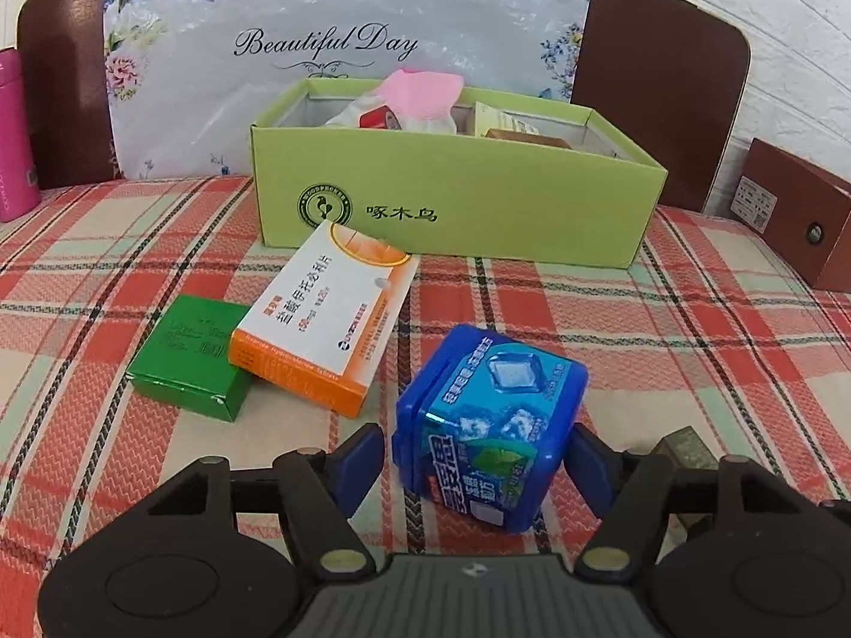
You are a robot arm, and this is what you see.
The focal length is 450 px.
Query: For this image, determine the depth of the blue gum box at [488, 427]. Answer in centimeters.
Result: 13.1 centimeters.
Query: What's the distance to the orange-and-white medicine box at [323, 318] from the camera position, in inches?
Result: 7.9 inches.
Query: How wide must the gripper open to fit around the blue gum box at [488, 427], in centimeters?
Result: 5.3 centimeters.
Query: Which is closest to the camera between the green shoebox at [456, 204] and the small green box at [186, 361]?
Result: The small green box.
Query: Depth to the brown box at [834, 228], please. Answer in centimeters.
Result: 34.1 centimeters.
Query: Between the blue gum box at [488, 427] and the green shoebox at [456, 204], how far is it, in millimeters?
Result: 186 millimeters.
